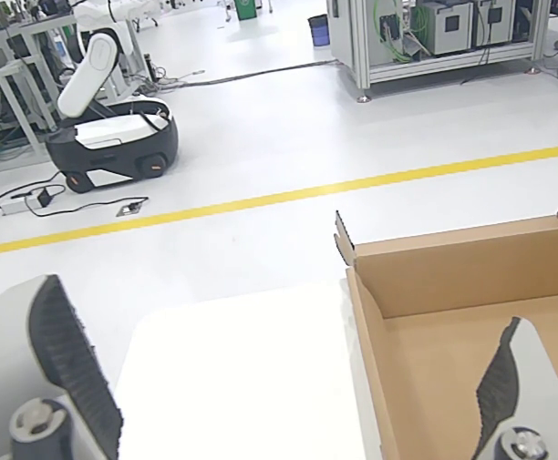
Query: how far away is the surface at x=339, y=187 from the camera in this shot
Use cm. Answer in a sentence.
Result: In this image, the depth of the surface at x=339, y=187 is roughly 211.3 cm.
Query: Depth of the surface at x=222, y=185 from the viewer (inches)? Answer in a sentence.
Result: The estimated depth of the surface at x=222, y=185 from the camera is 92.5 in.
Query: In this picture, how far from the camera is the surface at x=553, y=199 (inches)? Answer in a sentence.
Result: The estimated depth of the surface at x=553, y=199 from the camera is 68.2 in.
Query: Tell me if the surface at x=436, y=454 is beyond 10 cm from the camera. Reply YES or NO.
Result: YES
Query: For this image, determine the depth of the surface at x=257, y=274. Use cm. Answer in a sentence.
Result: From where the picture was taken, the surface at x=257, y=274 is about 167.7 cm away.
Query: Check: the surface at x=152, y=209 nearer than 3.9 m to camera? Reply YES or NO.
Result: YES
